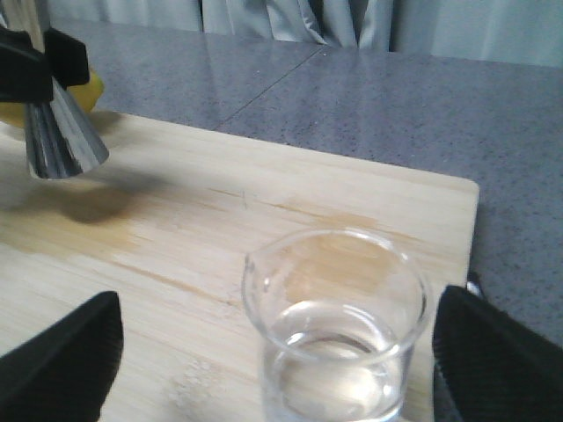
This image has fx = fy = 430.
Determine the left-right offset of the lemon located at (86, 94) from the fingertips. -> It comes to 14.5cm to the left.
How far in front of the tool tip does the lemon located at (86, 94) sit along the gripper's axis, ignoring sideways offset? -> Approximately 23.4cm.
